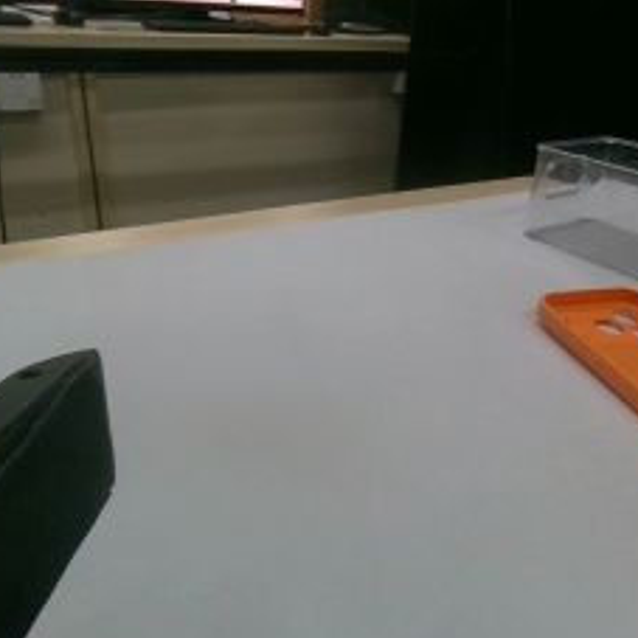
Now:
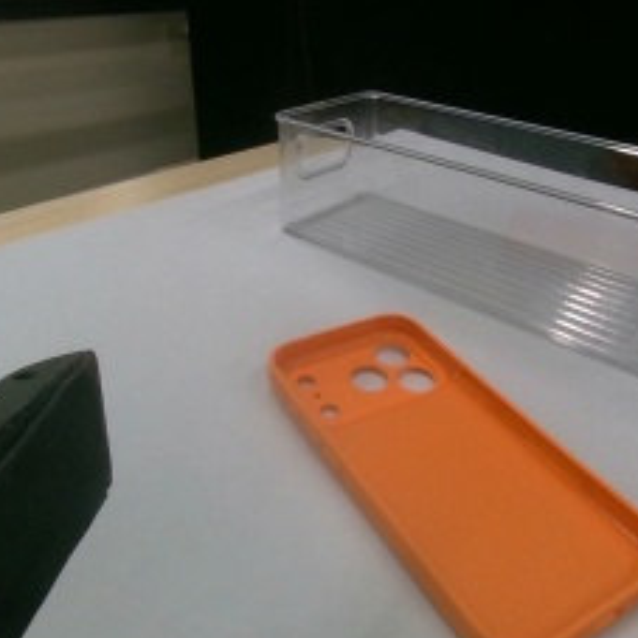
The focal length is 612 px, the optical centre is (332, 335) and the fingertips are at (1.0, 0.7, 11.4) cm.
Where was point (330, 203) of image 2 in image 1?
[562, 221]
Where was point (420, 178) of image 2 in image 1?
out of view
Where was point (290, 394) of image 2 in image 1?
[561, 321]
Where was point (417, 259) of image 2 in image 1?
out of view
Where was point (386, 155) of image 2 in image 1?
[619, 186]
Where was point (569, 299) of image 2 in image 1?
out of view
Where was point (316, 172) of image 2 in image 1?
[556, 195]
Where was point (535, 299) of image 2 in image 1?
out of view
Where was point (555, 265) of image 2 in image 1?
out of view
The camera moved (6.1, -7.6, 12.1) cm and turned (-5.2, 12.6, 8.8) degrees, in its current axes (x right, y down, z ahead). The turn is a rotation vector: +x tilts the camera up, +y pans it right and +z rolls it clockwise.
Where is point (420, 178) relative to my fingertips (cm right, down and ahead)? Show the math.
Same point in image 1: out of view, so can't triangulate
Estimated depth ≈ 30.9 cm
Right of the camera = (x − centre x) × depth / focal length = (420 − 332) × 30.9 / 612 = 4.4 cm
Down from the camera = (y − centre y) × depth / focal length = (178 − 335) × 30.9 / 612 = -7.9 cm
From the fingertips = (right, down, depth) − fingertips = (4.4, -7.9, 30.9) − (1.0, 0.7, 11.4) = (3.4, -8.6, 19.5) cm
Would the fingertips close on that exact spot? no
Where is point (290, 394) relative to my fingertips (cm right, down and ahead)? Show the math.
Same point in image 1: (561, 321)
Lens distortion: small
Without the rotation = (561, 321) rotated by (5.2, -12.6, -8.8) degrees = (410, 244)
Shift in y = 244 − 394 = -150 px
Pixels from centre = 244 − 335 = -91 px
Depth = (focal length × move down − pixels from centre × move ahead) / shift = (612 × (-7.6) − (-91) × 12.1) / (-150) = (-4651.2 − (-1101.1)) / (-150) = -3550.1 / (-150) = 23.7 cm
Right of the camera = (x − centre x) × depth / focal length = (290 − 332) × 23.7 / 612 = -1.6 cm
Down from the camera = (y − centre y) × depth / focal length = (394 − 335) × 23.7 / 612 = 2.3 cm
From the fingertips = (right, down, depth) − fingertips = (-1.6, 2.3, 23.7) − (1.0, 0.7, 11.4) = (-2.6, 1.6, 12.3) cm
Would the fingertips close on that exact spot? no
